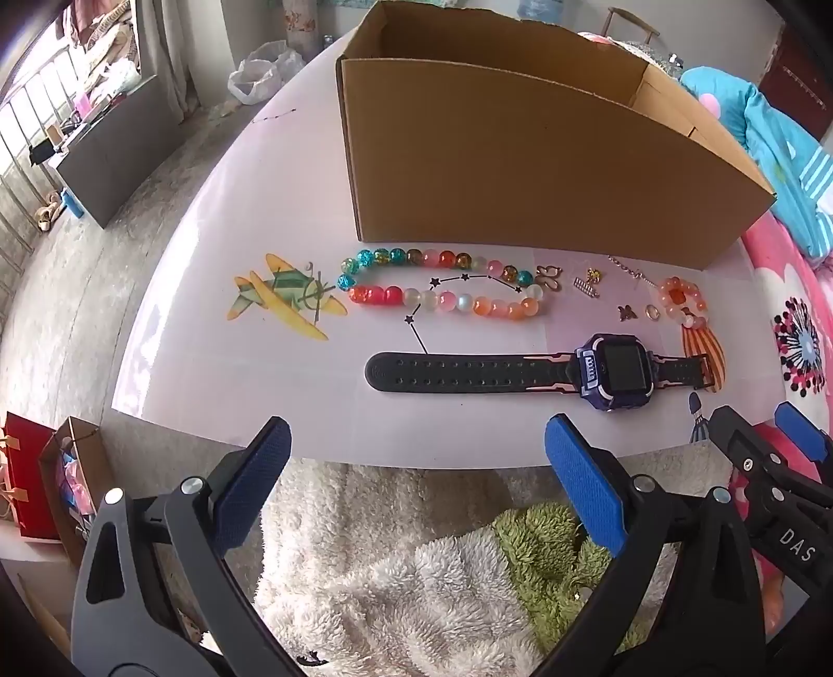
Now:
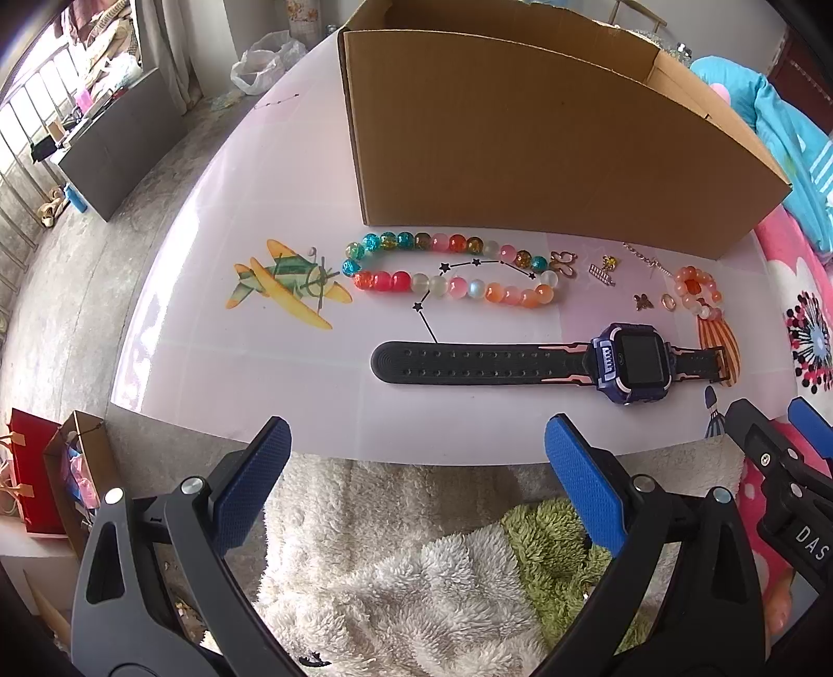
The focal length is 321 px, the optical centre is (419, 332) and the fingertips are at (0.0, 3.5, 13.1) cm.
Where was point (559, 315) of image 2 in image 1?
[544, 327]
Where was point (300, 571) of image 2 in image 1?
[297, 573]
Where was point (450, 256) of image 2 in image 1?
[440, 272]
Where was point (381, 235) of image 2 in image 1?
[374, 251]
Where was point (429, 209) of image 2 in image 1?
[420, 226]
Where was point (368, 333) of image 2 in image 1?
[362, 344]
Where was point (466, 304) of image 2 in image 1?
[455, 317]
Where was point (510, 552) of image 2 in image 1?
[501, 554]
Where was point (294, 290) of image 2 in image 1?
[292, 303]
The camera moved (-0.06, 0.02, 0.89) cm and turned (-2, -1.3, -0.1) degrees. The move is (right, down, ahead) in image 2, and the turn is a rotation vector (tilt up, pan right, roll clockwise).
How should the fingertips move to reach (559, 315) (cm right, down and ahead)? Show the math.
Same point in image 1: (544, 327)
Lens distortion: small
Corrected for the turn = (544, 327) rotated by (2, 1.3, 0.1) degrees = (553, 316)
Parallax in x = 553 - 559 = -6 px, too small to triangulate
Estimated depth ≈ 15.7 cm
Right of the camera ≈ 7.4 cm
Down from the camera ≈ -0.9 cm
Offset = (right, down, depth) - fingertips = (7.4, -0.9, 15.7) - (0.0, 3.5, 13.1) = (7.4, -4.4, 2.6) cm
Is that point where the fingertips would close? no
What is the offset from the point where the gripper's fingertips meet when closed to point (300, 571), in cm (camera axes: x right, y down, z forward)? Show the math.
Same point in image 1: (297, 573)
Lens distortion: too large to triangulate
Estimated depth ≈ 14.4 cm
Right of the camera ≈ -7.2 cm
Down from the camera ≈ 14.5 cm
Offset = (right, down, depth) - fingertips = (-7.2, 14.5, 14.4) - (0.0, 3.5, 13.1) = (-7.2, 11.0, 1.3) cm
Is that point where the fingertips would close? no
